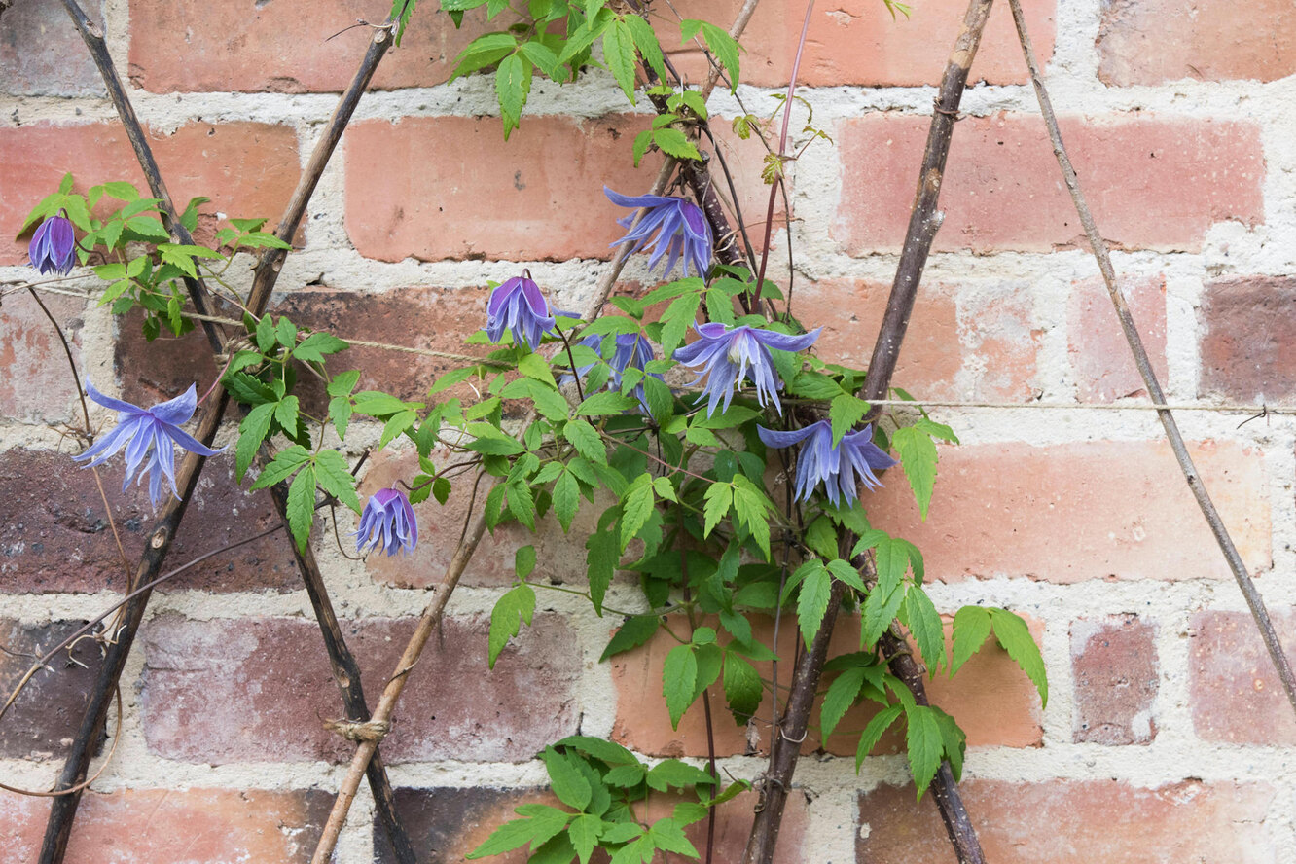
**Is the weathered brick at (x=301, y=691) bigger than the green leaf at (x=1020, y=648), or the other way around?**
weathered brick

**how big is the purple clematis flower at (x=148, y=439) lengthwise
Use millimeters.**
68

